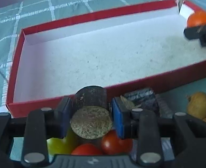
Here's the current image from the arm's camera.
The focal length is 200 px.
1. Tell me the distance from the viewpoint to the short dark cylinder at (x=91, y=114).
13.7 centimetres
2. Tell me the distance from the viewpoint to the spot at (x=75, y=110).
13.7 centimetres
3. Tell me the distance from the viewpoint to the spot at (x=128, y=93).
18.9 centimetres
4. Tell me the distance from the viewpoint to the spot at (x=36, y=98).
23.1 centimetres
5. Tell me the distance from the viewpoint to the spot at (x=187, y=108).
18.9 centimetres
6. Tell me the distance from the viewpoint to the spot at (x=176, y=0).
35.6 centimetres
